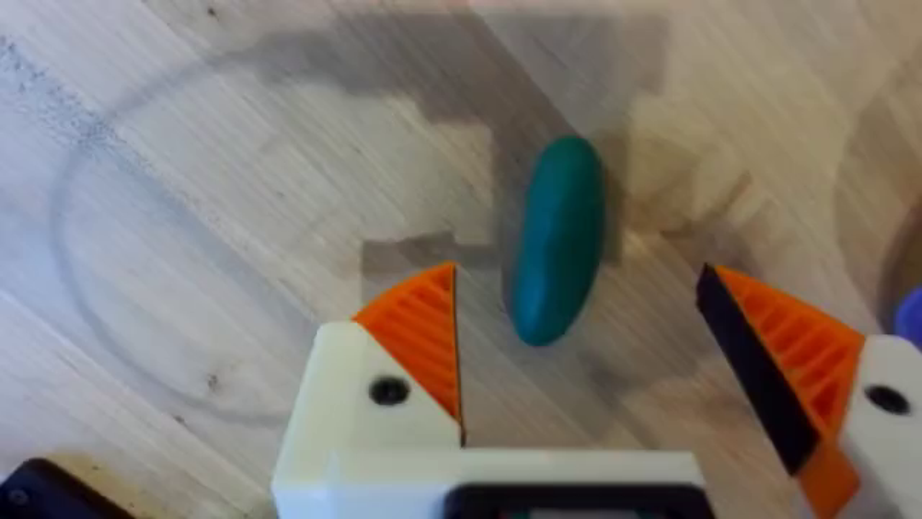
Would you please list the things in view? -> Green elongated object, gripper fingers, wooden surface, partial blue object
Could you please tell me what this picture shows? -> A dark green, elongated object lies on a wooden surface between the open orange and white fingers of a gripper.
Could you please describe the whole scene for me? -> A smooth, dark teal-green object with rounded ends rests on a light wooden surface with visible grain and shadows. The gripper's white and orange fingers are open on either side of it. Part of a blue object shows at the right edge, and a black item is partly visible in the lower left corner.
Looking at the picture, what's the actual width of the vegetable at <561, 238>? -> A gripper closing on the vegetable at <561, 238> needs an opening of about 3.3 centimeters.
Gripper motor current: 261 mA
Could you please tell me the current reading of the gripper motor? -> The gripper motor current is 261 mA.
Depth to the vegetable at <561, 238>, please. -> The vegetable at <561, 238> has a depth from the camera of 20.5 centimeters.
